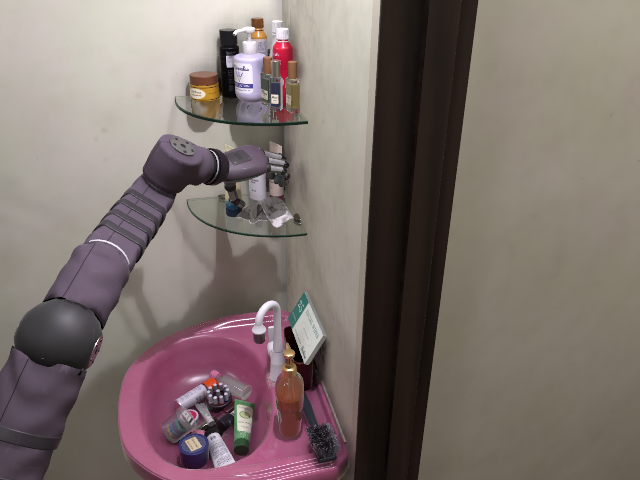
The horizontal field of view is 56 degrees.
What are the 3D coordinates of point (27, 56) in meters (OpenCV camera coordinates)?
(-0.554, -0.348, 1.135)

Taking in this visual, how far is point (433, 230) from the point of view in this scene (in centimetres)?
82.1

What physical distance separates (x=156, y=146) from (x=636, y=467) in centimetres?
165.3

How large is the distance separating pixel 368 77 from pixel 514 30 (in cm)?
42.8

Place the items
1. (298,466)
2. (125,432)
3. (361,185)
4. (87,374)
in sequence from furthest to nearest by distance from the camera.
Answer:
(87,374) → (125,432) → (298,466) → (361,185)

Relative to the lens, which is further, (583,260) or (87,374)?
(87,374)

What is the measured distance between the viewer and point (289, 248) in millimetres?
1425

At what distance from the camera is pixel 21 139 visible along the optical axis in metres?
1.200

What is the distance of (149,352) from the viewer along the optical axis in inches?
51.47

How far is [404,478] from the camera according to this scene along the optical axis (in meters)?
1.048

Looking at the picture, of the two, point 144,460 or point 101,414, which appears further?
point 101,414

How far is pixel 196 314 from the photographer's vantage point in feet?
4.894

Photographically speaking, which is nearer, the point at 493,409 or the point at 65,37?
the point at 65,37

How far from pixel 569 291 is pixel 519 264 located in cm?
17.0

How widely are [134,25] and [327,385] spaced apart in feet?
2.606

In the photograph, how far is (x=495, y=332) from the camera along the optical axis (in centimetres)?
136.2

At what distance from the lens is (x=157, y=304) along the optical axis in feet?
4.760

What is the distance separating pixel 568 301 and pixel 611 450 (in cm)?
60.6

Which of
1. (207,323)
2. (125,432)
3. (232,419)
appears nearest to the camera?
(125,432)

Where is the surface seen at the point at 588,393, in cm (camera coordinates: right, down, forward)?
(69.4, 39.6, 154.8)

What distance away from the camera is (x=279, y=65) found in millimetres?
1112

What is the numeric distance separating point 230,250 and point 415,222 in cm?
71.5

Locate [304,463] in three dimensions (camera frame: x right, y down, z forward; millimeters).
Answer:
(-27, 385, 1031)
